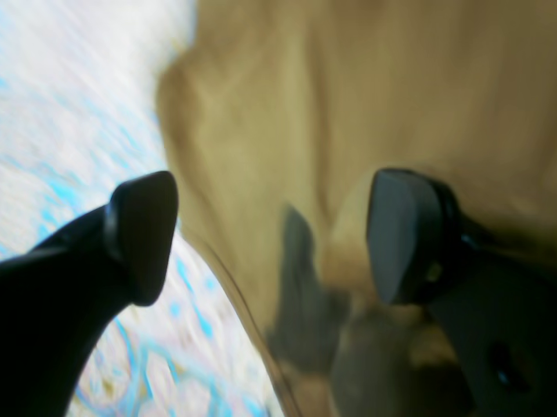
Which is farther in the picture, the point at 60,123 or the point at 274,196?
the point at 60,123

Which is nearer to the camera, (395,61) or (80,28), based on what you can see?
(395,61)

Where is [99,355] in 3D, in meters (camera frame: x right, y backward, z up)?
(-0.159, -0.278, -0.130)

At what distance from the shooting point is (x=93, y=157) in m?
0.299

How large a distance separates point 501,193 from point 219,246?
0.568 feet

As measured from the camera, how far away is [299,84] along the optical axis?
20.2 centimetres

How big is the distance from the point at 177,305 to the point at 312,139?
0.528 ft

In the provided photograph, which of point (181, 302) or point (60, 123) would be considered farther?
point (60, 123)

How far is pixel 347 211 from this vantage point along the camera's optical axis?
186 mm

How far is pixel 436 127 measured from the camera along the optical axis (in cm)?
16.4

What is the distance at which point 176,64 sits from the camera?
25.3cm

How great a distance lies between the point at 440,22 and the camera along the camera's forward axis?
0.535ft

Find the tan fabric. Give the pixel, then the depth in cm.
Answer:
(426, 87), 16.6 cm

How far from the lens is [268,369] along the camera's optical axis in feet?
0.667

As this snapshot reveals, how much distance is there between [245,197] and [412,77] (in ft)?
0.411

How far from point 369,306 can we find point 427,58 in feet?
0.453

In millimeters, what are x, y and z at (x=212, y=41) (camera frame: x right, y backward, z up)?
(-49, -236, 125)

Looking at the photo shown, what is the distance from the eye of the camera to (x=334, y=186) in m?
0.190
